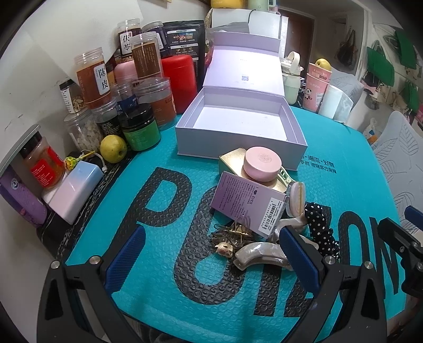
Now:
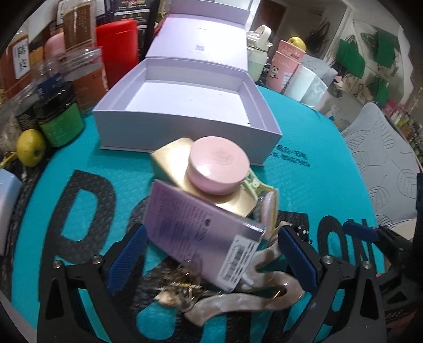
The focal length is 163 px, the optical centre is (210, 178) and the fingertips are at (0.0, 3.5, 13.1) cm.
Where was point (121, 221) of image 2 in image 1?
[195, 200]
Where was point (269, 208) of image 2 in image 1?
[294, 191]
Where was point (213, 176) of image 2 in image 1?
[259, 168]
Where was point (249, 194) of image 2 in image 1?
[283, 184]
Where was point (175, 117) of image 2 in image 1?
[234, 134]
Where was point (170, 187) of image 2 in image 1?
[233, 174]
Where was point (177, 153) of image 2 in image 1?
[236, 157]
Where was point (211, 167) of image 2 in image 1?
[258, 163]
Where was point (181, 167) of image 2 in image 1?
[238, 166]
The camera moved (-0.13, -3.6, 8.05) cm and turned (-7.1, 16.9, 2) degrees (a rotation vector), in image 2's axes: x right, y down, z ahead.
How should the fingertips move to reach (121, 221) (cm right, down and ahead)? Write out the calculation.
In image 1: (195, 200)
Lens distortion: too large to triangulate
Estimated depth ≈ 13.7 cm
Right of the camera ≈ -8.7 cm
Down from the camera ≈ 4.2 cm
From the fingertips = (right, down, depth) - fingertips = (-8.7, 4.2, 13.7) - (0.0, 3.5, 13.1) = (-8.7, 0.7, 0.6) cm
Is that point where the fingertips would close? no
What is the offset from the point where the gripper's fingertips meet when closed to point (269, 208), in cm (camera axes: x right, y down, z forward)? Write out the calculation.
In image 1: (294, 191)
Lens distortion: significant, but it mostly cancels in the depth
Without the rotation = (294, 191) rotated by (7.1, -16.9, -2) degrees = (240, 168)
Parallax in y = 168 - 208 = -40 px
Pixels from centre = 168 - 178 = -10 px
Depth = (focal length × move down - pixels from centre × move ahead) / parallax = (163 × (-3.6) - (-10) × 8.05) / (-40) = (-586.8 - (-80.5)) / (-40) = -506.3 / (-40) = 12.7 cm
Right of the camera ≈ 4.8 cm
Down from the camera ≈ 2.4 cm
From the fingertips = (right, down, depth) - fingertips = (4.8, 2.4, 12.7) - (0.0, 3.5, 13.1) = (4.8, -1.1, -0.4) cm
Is that point where the fingertips would close? maybe
